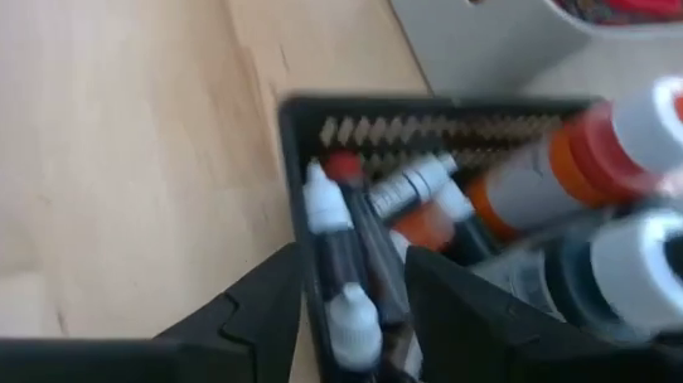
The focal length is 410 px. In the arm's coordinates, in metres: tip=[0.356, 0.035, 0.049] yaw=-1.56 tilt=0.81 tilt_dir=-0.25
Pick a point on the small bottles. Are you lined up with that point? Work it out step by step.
Small bottles: pixel (340, 262)
Where the gripper would land, going straight down: (335, 277)
Offset right in the picture ≈ 0.002 m
Offset up in the picture ≈ 0.005 m
Picture right, in the arm's axes = (cos(yaw), sin(yaw)) = (cos(-1.56), sin(-1.56)) = (0.011, -1.000)
Picture up, in the arm's axes = (-sin(yaw), cos(yaw)) = (1.000, 0.011)
Move = offset right × picture right + offset up × picture up = 0.002 × (0.011, -1.000) + 0.005 × (1.000, 0.011) = (0.005, -0.002) m
New position = tip + move = (0.356, 0.035) + (0.005, -0.002) = (0.361, 0.033) m
Length of the move = √(0.005² + (-0.002)²) = 0.005 m
Lined up (within 0.02 m)? 0.005 < 0.02, so yes
